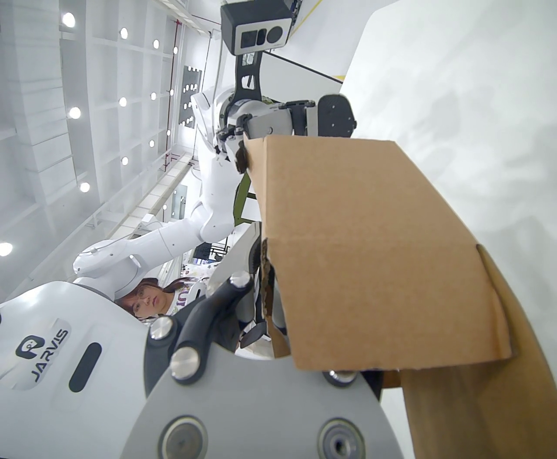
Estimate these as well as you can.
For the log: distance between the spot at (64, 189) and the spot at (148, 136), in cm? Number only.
266.7
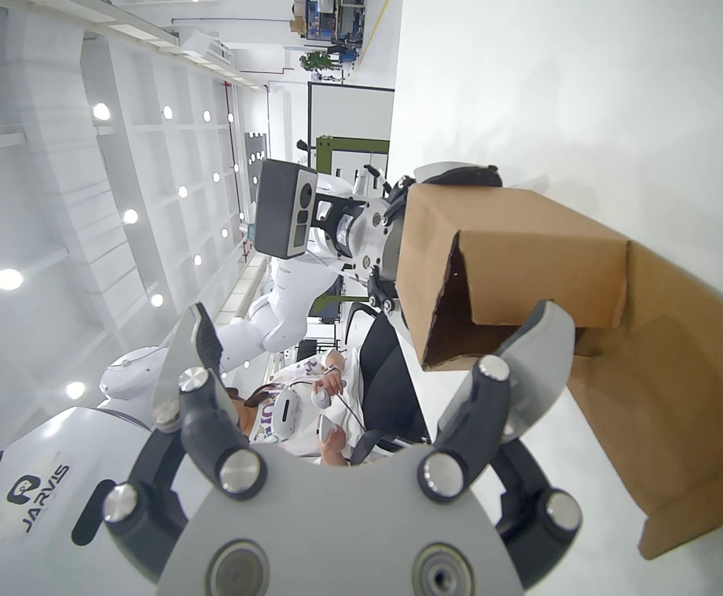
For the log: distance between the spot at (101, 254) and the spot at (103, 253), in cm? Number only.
3.3
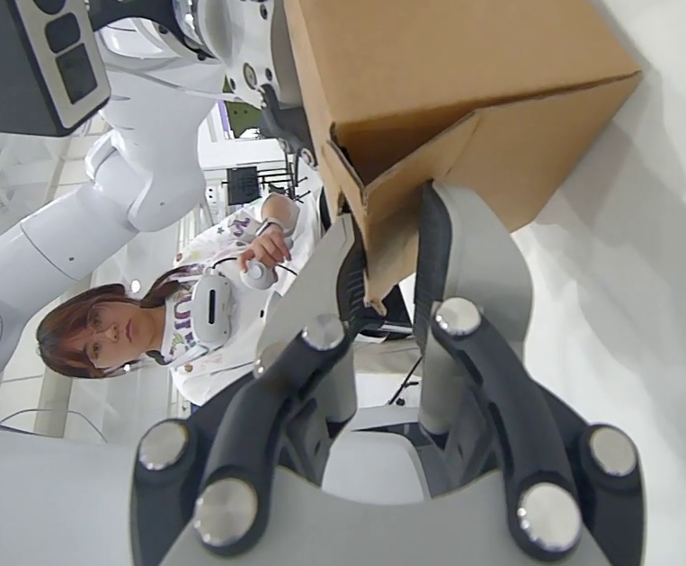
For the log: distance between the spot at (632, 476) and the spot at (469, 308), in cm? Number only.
3.7
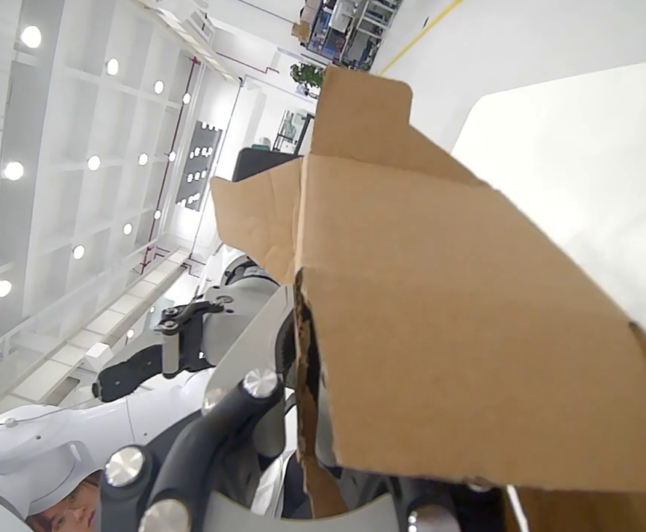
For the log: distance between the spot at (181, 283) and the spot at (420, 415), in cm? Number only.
713.6
